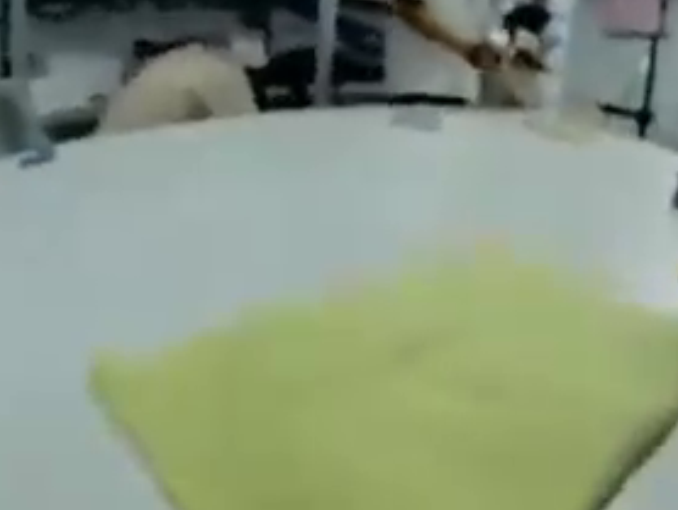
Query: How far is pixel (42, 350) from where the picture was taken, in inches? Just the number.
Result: 11.5
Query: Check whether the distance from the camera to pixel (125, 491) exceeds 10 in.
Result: no
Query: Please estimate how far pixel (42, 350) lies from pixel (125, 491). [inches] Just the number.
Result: 5.6
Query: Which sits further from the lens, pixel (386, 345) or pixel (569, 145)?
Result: pixel (569, 145)
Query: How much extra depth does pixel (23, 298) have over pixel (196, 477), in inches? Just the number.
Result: 5.6
